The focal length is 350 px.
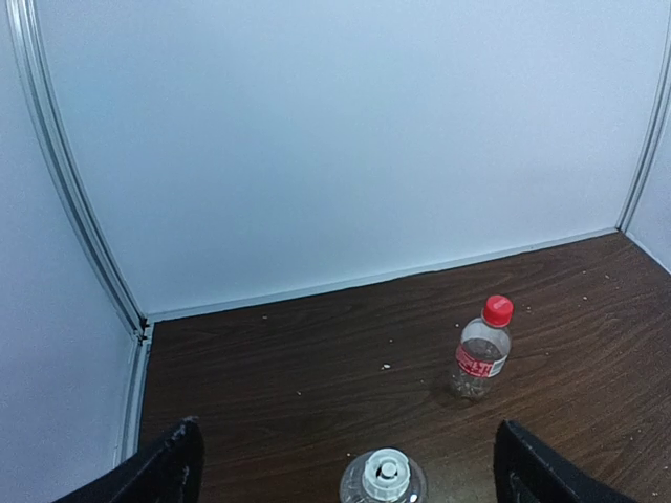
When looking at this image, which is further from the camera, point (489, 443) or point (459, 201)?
point (459, 201)

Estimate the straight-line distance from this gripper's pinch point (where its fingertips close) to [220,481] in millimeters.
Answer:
359

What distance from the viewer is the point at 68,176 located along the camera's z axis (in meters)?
0.388

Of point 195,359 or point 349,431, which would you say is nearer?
point 349,431

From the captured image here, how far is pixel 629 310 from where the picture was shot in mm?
524

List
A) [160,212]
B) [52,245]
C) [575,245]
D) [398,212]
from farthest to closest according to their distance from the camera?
[575,245]
[398,212]
[160,212]
[52,245]

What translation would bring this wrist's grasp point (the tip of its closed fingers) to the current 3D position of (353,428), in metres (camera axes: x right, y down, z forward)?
(0.010, 0.153, 0.313)

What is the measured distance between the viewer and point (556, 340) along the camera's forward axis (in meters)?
0.491

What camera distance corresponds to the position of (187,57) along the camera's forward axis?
14.57 inches

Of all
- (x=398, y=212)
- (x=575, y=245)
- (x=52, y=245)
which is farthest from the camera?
(x=575, y=245)

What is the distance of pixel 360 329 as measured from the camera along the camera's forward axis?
537 mm

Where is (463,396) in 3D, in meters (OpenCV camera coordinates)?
(0.158, 0.178, 0.426)

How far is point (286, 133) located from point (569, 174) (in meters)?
0.580

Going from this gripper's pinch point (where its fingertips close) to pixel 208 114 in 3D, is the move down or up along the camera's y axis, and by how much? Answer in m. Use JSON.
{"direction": "up", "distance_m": 0.251}

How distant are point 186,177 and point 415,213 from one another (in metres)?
0.375

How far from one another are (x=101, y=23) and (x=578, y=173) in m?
0.886

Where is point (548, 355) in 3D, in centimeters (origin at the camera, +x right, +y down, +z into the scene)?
(31.4, 14.4, 46.9)

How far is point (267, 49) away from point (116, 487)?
47.0 centimetres

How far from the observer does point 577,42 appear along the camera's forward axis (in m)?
0.459

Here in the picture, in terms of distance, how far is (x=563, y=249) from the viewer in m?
0.682

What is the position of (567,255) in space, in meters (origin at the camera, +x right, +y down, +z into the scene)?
(0.487, -0.015, 0.667)

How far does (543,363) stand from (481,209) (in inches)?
11.90

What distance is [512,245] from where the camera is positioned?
2.292 feet

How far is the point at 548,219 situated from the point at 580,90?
0.288 m

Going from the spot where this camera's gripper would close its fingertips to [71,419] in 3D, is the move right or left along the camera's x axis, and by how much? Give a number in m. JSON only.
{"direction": "left", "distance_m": 0.334}

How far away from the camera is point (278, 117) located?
44.9 centimetres
